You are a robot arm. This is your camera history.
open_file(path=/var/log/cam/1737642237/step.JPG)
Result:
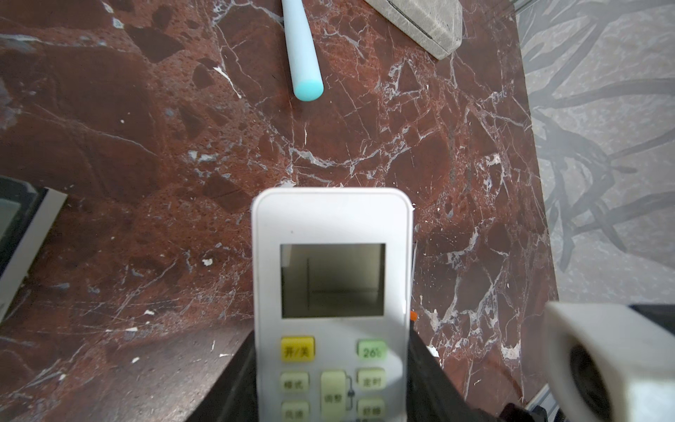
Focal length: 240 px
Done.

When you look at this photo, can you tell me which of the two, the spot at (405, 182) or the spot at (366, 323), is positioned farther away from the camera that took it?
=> spot at (405, 182)
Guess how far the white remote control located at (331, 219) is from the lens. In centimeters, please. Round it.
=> 8
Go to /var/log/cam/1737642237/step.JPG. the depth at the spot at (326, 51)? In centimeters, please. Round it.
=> 24
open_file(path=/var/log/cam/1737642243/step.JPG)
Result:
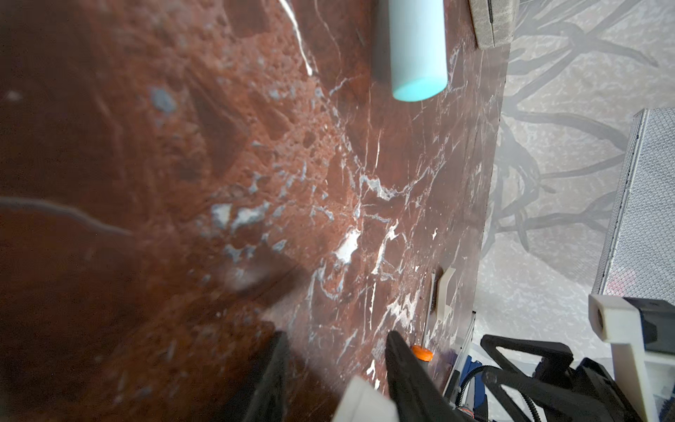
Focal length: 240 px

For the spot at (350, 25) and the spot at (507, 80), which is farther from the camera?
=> spot at (507, 80)
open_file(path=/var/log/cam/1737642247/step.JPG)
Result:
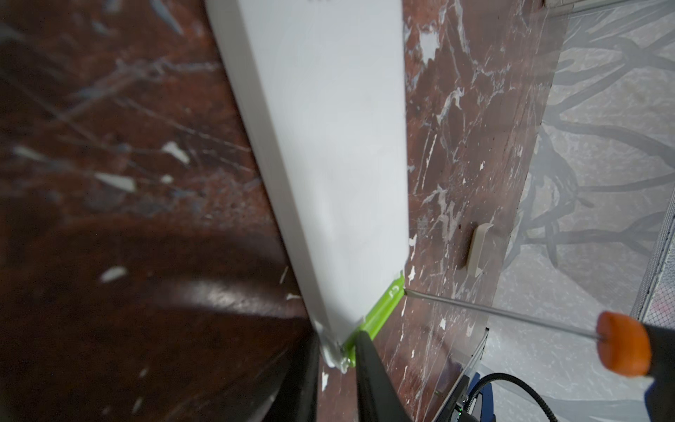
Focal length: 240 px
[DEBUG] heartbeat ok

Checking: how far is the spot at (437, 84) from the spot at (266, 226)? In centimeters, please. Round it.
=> 12
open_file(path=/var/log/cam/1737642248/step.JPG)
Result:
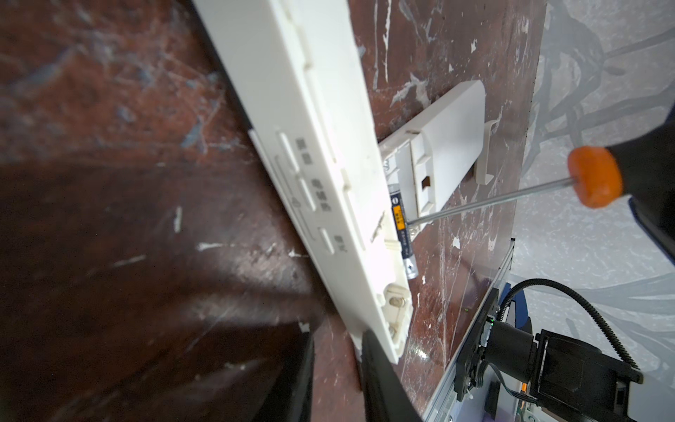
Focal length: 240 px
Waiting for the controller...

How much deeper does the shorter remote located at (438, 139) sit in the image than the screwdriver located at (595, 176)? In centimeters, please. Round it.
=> 4
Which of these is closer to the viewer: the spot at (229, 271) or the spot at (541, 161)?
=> spot at (229, 271)
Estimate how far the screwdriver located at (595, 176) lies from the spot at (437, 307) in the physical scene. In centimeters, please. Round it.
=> 17
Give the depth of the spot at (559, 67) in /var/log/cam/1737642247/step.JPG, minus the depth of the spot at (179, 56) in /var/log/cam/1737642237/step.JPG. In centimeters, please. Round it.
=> 37
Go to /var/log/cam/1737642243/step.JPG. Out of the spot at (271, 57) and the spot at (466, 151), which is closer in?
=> spot at (271, 57)
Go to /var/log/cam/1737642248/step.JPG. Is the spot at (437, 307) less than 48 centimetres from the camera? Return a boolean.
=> true
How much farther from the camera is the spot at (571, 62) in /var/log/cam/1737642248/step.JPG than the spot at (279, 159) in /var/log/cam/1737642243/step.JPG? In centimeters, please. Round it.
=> 37
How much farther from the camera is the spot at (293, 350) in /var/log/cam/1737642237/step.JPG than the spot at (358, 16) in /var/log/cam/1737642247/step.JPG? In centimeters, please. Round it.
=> 2
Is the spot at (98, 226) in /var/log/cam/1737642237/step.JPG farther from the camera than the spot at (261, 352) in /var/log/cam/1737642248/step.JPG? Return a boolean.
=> true
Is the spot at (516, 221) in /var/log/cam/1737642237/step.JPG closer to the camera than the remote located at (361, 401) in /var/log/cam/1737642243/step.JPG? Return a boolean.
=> false
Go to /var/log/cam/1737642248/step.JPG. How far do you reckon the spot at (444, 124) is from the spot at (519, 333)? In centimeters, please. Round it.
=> 36
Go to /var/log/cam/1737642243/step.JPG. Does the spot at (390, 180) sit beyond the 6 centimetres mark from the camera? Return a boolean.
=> true
